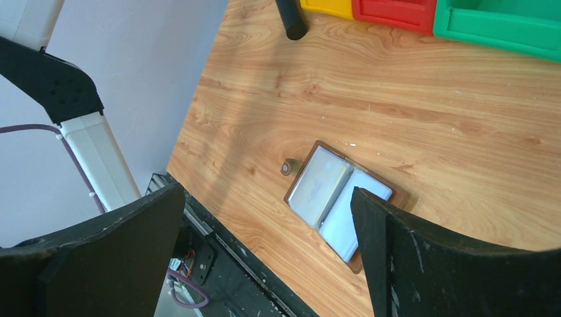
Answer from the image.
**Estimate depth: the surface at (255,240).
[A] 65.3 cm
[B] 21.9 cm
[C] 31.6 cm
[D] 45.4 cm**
D

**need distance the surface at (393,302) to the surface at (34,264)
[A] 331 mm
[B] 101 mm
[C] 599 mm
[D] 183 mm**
B

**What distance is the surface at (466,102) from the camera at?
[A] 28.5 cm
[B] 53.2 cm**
A

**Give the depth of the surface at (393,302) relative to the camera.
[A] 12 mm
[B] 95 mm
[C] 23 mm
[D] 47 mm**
B

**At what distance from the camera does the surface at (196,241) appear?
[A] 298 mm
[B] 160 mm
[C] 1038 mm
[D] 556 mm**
D

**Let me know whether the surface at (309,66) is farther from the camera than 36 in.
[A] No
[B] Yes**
A

